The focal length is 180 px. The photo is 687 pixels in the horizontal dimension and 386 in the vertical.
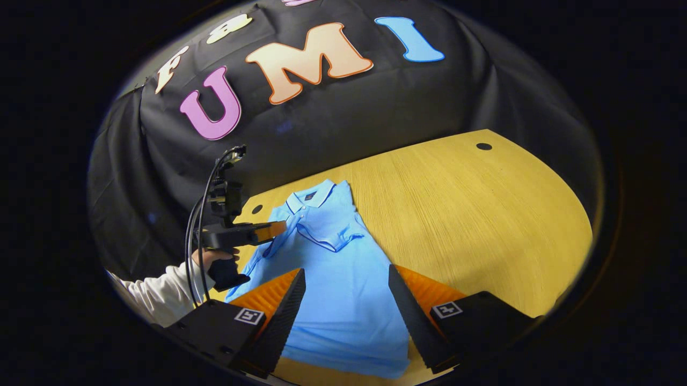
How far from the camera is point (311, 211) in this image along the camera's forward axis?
1.493 ft

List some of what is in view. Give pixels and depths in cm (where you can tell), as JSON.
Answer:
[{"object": "yellow table", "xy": [483, 214], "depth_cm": 22.7}, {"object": "white sleeve", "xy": [155, 301]}]

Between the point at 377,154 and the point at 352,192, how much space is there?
24.4 centimetres

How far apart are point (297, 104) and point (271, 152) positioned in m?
0.223

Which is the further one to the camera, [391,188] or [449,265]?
[391,188]

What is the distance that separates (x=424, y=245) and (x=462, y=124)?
595mm

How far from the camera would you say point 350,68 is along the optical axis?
1.297 feet

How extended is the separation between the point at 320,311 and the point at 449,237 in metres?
0.239

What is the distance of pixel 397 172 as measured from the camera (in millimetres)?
438

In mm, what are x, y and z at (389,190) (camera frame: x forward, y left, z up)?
(391, -106, 20)

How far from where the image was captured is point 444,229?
246 millimetres

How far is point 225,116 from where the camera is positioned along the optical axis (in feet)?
1.466

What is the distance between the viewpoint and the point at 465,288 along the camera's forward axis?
0.502 feet

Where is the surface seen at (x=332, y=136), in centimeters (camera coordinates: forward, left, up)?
(55.2, 3.9, 23.6)

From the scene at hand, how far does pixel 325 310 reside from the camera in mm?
201

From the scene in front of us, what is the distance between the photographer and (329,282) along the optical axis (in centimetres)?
24.2

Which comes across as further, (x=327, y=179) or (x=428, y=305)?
(x=327, y=179)

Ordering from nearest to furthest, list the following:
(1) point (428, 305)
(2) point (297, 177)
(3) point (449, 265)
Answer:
(1) point (428, 305) < (3) point (449, 265) < (2) point (297, 177)
